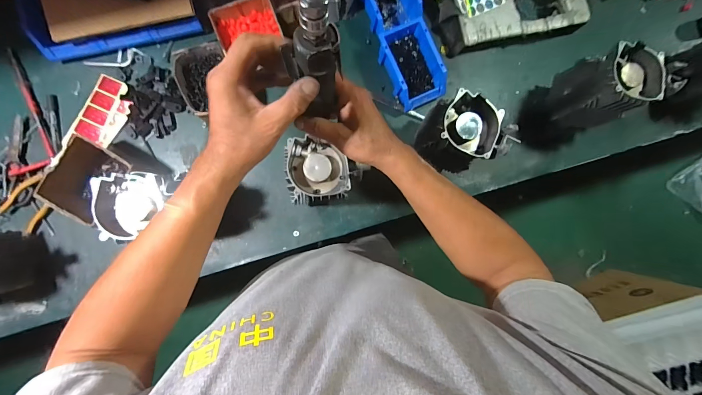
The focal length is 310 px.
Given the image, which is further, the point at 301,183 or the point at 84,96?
the point at 84,96

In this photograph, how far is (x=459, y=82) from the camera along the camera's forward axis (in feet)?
2.643

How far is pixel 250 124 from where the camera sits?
0.294 metres

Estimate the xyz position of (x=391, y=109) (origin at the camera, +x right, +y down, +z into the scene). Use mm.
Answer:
(102, -223, 774)

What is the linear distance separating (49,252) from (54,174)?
0.215 m

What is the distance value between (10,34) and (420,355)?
1055 mm

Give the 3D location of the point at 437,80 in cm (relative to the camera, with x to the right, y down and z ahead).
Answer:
(21.5, -28.9, 75.6)

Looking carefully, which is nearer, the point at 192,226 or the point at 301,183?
the point at 192,226

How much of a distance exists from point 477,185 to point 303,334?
0.667 metres

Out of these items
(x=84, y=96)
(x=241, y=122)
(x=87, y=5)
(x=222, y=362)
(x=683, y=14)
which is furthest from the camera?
(x=683, y=14)

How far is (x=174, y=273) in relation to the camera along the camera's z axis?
1.029 feet

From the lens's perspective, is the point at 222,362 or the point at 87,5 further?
the point at 87,5

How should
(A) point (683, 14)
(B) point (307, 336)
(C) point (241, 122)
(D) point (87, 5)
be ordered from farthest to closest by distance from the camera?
(A) point (683, 14) > (D) point (87, 5) > (C) point (241, 122) > (B) point (307, 336)

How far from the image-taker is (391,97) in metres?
0.780

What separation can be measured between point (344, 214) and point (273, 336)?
0.519 meters

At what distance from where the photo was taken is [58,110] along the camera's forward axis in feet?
2.301

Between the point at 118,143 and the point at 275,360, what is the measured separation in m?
0.737

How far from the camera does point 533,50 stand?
0.818 metres

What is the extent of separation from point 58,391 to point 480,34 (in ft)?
3.012

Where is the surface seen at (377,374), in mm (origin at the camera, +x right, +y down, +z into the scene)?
(17, 113, 194)

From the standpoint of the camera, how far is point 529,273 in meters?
0.363

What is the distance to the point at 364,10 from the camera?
2.550 ft

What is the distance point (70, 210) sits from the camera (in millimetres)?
622
